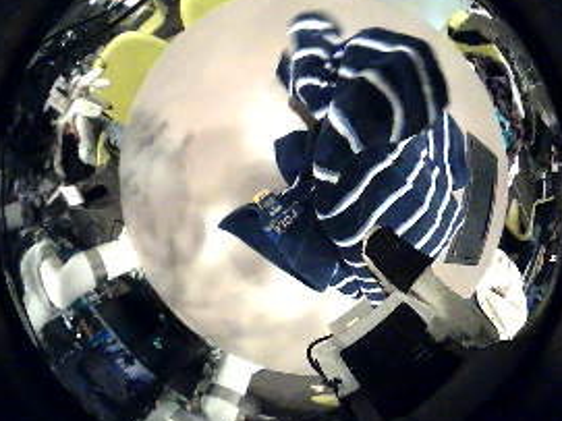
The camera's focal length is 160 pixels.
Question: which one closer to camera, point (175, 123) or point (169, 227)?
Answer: point (175, 123)

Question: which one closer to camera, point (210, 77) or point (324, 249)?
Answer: point (324, 249)

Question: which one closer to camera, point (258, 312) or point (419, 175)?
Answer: point (419, 175)

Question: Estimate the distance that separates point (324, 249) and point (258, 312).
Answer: ~19.0 cm

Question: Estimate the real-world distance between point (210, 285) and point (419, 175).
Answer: ~32.7 cm

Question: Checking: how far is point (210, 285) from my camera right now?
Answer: ~24.6 cm

